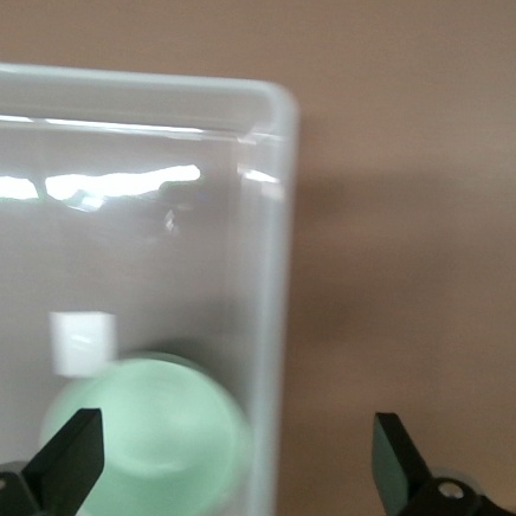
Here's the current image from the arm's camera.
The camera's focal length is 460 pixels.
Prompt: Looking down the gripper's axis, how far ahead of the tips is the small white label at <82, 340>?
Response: 15.7 cm.

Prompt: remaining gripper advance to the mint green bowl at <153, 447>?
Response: 16.3 cm.

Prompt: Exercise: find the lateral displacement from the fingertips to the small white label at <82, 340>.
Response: Left: 12.1 cm.

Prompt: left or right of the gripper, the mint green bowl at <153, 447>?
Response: Left.

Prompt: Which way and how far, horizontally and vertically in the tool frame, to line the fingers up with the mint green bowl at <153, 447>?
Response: Left: 7.5 cm and down: 8.7 cm.

